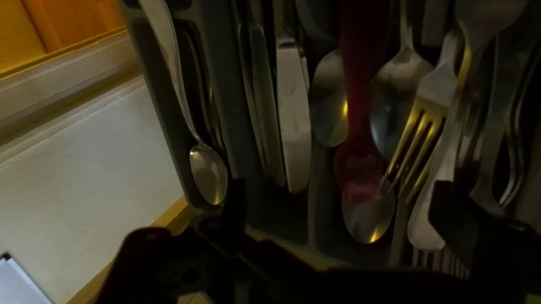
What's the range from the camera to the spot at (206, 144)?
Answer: 28.6 centimeters.
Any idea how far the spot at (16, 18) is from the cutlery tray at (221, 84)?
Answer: 256.5 centimeters.
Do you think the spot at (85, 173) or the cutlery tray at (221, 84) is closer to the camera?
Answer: The cutlery tray at (221, 84).
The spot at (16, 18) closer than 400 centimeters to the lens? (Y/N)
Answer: Y.
